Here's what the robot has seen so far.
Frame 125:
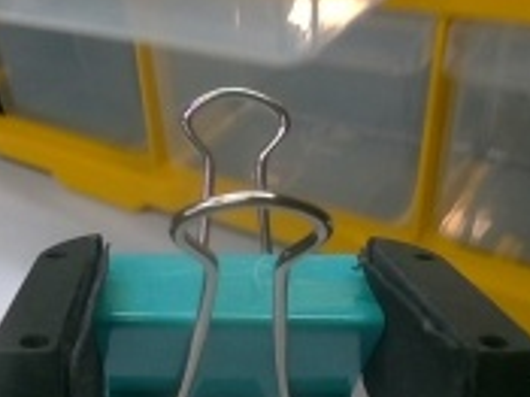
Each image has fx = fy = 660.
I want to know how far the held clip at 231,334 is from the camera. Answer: Roughly 8.7 cm.
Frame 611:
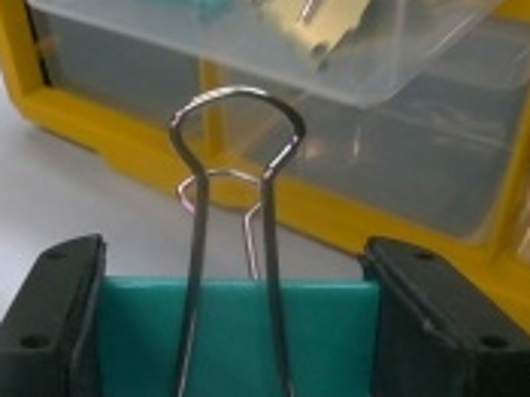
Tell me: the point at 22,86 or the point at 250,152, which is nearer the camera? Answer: The point at 250,152.
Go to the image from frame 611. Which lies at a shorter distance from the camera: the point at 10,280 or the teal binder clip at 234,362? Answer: The teal binder clip at 234,362.
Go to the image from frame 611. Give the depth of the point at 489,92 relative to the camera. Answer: Roughly 20.6 cm.
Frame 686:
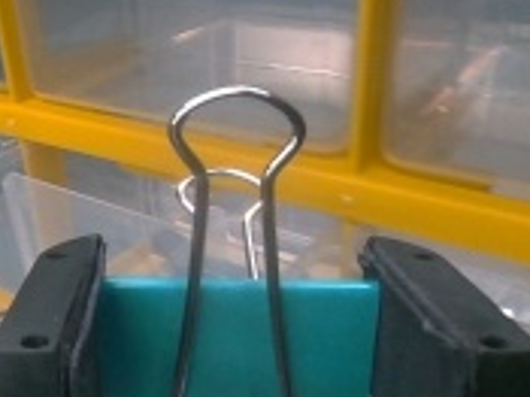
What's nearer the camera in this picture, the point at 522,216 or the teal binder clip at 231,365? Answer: The teal binder clip at 231,365.
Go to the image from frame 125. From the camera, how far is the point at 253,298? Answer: Roughly 9.0 cm.
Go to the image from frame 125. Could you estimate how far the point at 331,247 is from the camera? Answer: Roughly 26.1 cm.
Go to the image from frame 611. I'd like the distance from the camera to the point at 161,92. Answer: Roughly 30.0 cm.
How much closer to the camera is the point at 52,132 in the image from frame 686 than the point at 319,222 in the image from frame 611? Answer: 5.2 cm.
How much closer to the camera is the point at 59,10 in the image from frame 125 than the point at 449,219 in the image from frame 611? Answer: 6.4 cm.
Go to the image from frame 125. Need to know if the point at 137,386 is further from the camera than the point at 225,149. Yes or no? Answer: No.
